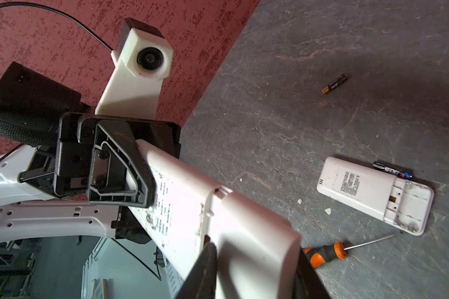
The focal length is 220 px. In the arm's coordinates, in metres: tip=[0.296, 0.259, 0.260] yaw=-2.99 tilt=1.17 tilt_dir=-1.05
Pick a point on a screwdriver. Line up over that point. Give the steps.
Screwdriver: at (324, 254)
Spot straight below the gripper: (246, 256)
Error right in the picture ≈ -0.067 m (as if seen from straight overhead; perspective puts the point's pixel right of the landing spot)
Error up in the picture ≈ 0.017 m
Picture right, in the arm's axes = (cos(yaw), sin(yaw)) = (cos(-2.99), sin(-2.99)) = (-0.989, -0.151)
Picture up, in the arm's axes = (-sin(yaw), cos(yaw)) = (0.151, -0.989)
Move = error right × picture right + error up × picture up = -0.067 × (-0.989, -0.151) + 0.017 × (0.151, -0.989) = (0.069, -0.007) m
New position = tip + move = (0.296, 0.259) + (0.069, -0.007) = (0.365, 0.252) m
Length of the move = √(0.069² + (-0.007)²) = 0.069 m
Already lined up (within 0.02 m)? 0.069 ≥ 0.02, so no
